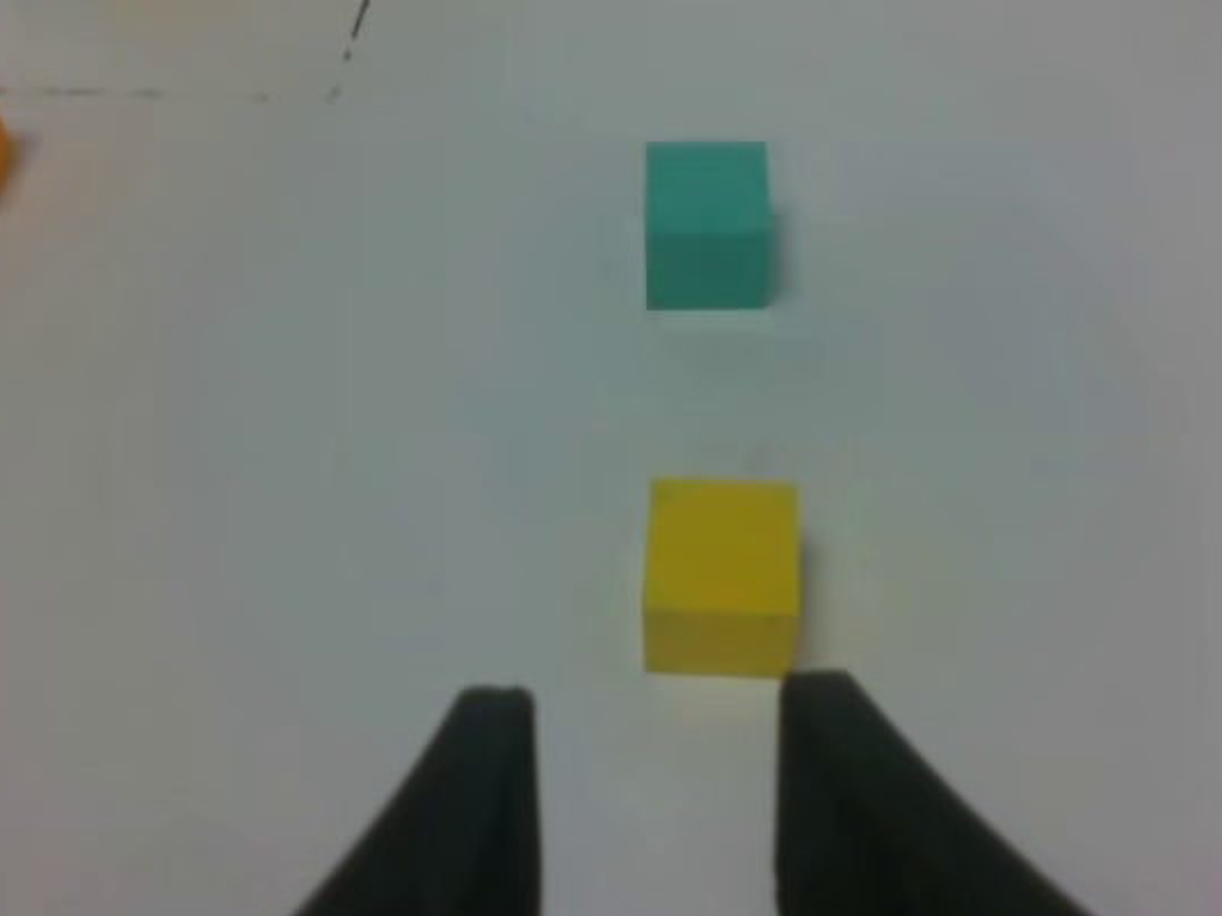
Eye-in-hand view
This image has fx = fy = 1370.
depth from camera for the teal cube near (706, 225)
Report lengths in mm.
412

Width of the teal cube near (706, 225) please. Report lengths in mm.
38

How wide is the yellow cube near (722, 576), for grasping purposes? Report lengths in mm.
38

How far do you reckon the teal cube near (706, 225) is from the yellow cube near (722, 576)? Report lengths in mm.
119

